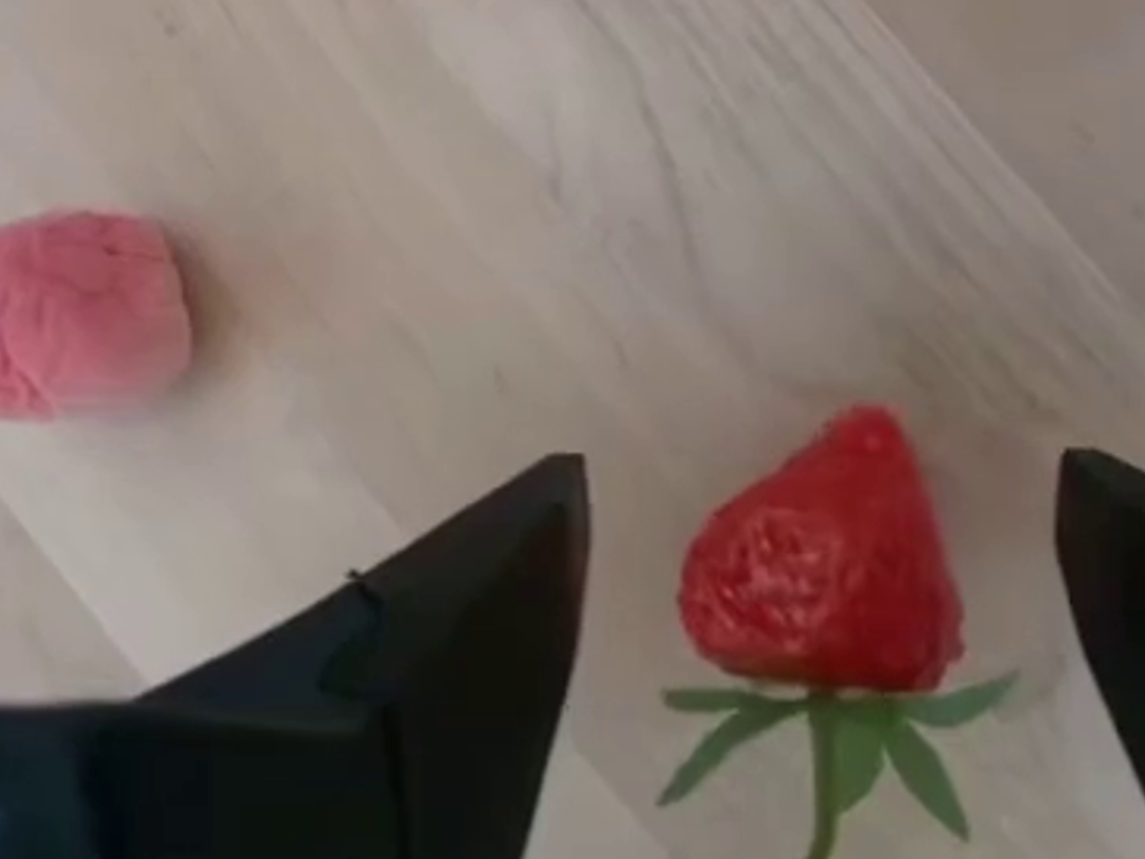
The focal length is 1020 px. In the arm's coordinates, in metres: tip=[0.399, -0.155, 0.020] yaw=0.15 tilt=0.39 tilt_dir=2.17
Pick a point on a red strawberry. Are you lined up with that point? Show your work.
Red strawberry: at (819, 574)
Where the gripper would land: (820, 494)
Offset right in the image ≈ 0.000 m
Offset up in the image ≈ -0.007 m
Image right, in the arm's axes = (cos(yaw), sin(yaw)) = (cos(0.15), sin(0.15)) = (0.989, 0.149)
Image up, in the arm's axes = (-sin(yaw), cos(yaw)) = (-0.149, 0.989)
Move = offset right × image right + offset up × image up = 0.000 × (0.989, 0.149) + (-0.007) × (-0.149, 0.989) = (0.001, -0.007) m
Goal = tip + move = (0.399, -0.155) + (0.001, -0.007) = (0.400, -0.162) m
Distance to move = √(0.001² + (-0.007)²) = 0.007 m
Lined up (within 0.02 m)? 0.007 < 0.02, so yes
